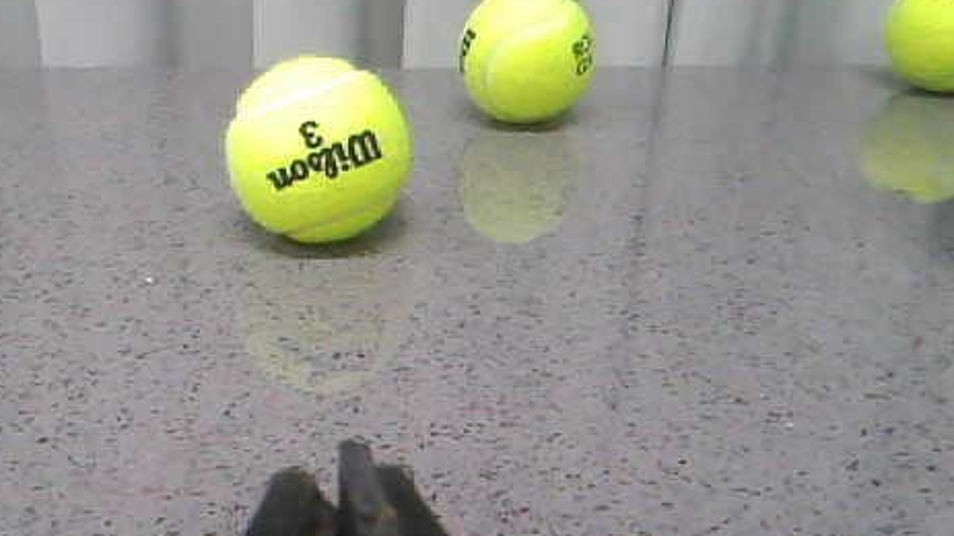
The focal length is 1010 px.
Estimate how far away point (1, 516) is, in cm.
24.1
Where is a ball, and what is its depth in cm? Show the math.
Position in the image: (318, 149)
Opposite edges: (225, 149), (411, 149)
Apparent size = 411 − 225 = 186 px
Real size ≈ 6.7 cm
Distance = focal length × real size ÷ apparent size = 1010 × 6.7 ÷ 186 = 36.4 cm
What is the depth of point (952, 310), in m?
0.32
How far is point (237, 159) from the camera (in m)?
0.36
